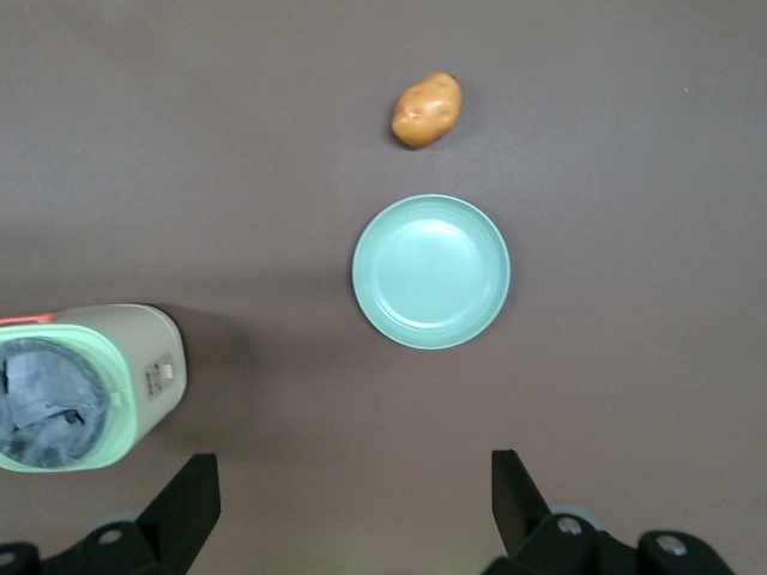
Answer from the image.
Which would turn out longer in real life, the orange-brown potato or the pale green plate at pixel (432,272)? the pale green plate
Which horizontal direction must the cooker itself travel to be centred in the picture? right
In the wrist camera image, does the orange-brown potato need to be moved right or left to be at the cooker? left
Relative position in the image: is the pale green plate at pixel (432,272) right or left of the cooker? right
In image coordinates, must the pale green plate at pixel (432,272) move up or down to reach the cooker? down
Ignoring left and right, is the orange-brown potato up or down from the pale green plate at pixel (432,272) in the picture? up
